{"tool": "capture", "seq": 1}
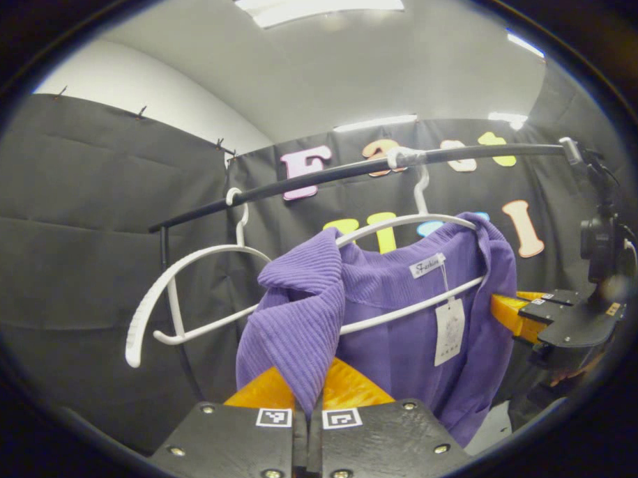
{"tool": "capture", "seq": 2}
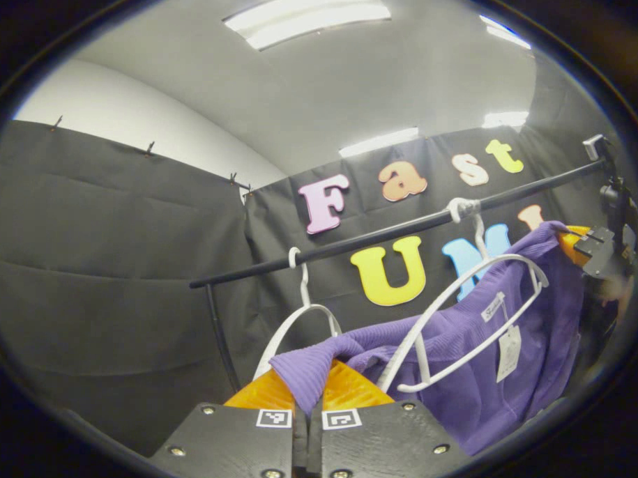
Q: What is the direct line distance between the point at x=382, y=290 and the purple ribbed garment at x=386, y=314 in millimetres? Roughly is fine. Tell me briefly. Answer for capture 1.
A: Close to 28 millimeters.
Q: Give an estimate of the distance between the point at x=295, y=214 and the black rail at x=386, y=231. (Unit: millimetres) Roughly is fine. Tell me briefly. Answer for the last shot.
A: Straight line: 981 millimeters.
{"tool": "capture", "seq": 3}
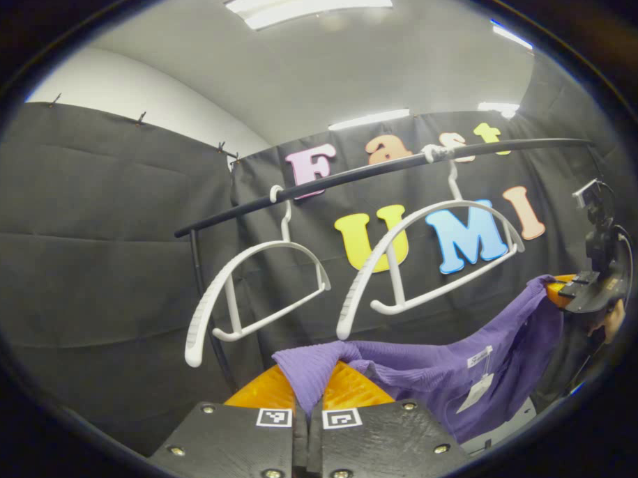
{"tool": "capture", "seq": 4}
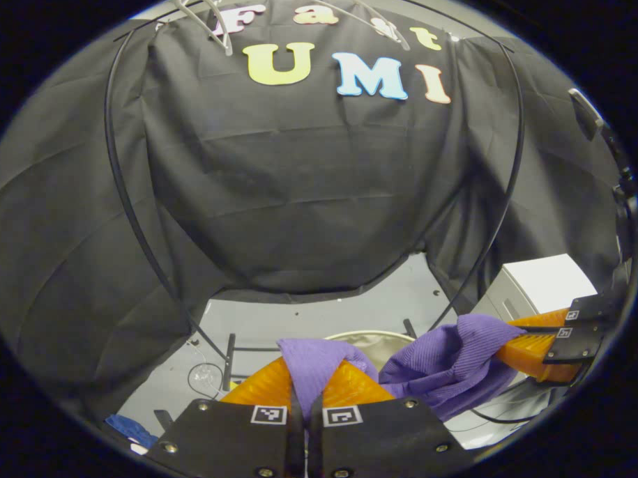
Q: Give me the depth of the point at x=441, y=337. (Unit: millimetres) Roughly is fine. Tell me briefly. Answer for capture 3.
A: 746 millimeters.
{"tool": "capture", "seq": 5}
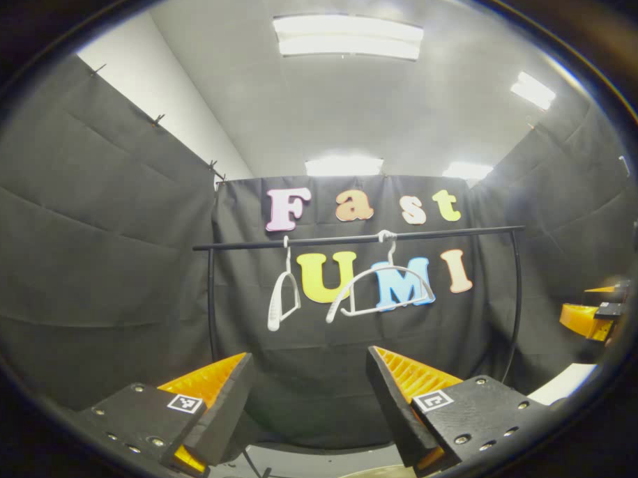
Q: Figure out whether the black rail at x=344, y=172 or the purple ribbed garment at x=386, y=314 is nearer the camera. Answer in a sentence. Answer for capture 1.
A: The purple ribbed garment is nearer.
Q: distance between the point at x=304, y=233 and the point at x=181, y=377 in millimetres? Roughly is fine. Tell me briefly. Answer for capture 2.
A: Roughly 965 millimeters in a straight line.
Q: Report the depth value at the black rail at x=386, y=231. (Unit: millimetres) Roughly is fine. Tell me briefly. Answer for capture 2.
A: Maybe 275 millimeters.
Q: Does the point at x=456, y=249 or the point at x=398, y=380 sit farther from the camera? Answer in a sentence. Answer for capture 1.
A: It's the point at x=456, y=249.
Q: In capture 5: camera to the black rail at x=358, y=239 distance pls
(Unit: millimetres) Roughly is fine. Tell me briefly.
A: Roughly 533 millimeters.
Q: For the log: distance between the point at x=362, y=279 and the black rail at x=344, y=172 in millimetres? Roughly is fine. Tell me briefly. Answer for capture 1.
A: roughly 149 millimeters
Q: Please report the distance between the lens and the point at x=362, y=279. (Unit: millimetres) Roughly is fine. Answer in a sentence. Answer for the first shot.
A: I'd estimate 197 millimeters.
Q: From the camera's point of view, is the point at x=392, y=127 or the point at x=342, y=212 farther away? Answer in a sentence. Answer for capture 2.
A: It would be the point at x=392, y=127.
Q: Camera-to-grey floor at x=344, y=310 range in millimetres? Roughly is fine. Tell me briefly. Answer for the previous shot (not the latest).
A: About 1157 millimeters.
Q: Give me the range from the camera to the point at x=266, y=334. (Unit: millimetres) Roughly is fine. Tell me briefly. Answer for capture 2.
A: About 967 millimeters.
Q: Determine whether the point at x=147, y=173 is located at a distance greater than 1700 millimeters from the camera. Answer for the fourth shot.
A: no
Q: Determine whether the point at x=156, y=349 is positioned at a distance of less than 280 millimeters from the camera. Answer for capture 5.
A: no
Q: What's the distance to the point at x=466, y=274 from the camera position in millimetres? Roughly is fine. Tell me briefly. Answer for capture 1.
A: Estimated at 249 millimeters.
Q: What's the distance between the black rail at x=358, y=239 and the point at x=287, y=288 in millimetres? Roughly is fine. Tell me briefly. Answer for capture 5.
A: 746 millimeters
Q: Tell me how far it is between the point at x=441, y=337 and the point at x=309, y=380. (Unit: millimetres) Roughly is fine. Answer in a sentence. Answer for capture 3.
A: That's roughly 925 millimeters.
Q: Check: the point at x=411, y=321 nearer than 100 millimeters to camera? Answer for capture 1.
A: no
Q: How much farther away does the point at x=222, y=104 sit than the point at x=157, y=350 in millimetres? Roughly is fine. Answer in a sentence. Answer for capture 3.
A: I'd say 1402 millimeters.
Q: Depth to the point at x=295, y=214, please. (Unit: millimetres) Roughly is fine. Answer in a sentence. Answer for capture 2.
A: The depth is 1221 millimeters.
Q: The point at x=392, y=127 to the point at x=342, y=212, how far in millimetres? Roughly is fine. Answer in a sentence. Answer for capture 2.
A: I get 2188 millimeters.
